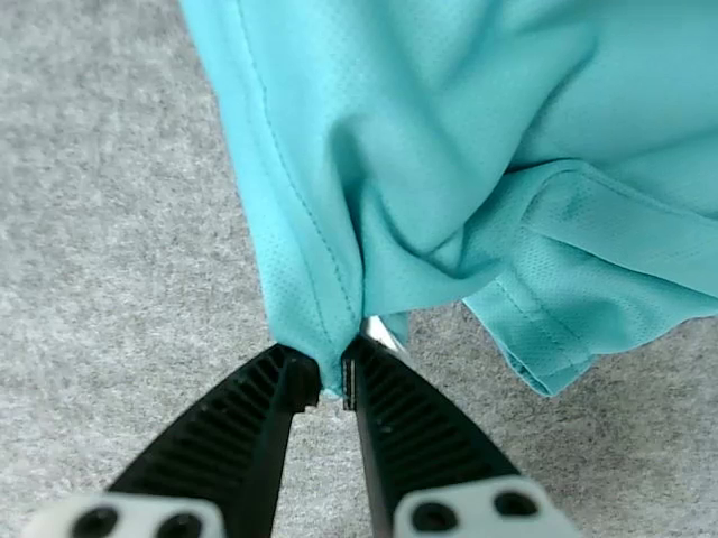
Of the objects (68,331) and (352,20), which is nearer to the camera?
(352,20)

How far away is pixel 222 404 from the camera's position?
101 mm

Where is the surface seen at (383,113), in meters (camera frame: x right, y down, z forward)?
(0.008, -0.032, 0.109)

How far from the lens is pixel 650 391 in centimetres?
18.5

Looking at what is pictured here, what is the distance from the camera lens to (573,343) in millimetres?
150

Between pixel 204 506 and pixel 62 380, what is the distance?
0.136 metres

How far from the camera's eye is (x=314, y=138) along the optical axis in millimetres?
110

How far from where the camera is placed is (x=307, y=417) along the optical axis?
19.1 cm

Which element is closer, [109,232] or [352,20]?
[352,20]

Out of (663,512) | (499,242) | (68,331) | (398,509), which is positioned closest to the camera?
(398,509)

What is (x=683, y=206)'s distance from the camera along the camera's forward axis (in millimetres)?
134

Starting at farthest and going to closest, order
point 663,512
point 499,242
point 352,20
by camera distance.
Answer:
point 663,512
point 499,242
point 352,20

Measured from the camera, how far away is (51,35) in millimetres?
127

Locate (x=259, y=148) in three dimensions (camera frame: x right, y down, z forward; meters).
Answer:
(-0.019, -0.026, 0.116)

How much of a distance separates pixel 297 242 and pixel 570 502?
17.6 cm

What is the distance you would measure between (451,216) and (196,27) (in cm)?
7.2

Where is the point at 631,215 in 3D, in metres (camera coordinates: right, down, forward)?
(0.076, -0.013, 0.135)

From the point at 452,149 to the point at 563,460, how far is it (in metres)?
0.148

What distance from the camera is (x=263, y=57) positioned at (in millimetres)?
107

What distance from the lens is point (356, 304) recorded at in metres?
0.126

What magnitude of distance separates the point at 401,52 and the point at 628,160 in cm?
6.8

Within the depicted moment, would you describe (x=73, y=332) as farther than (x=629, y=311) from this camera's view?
Yes

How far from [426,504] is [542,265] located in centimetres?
9.0
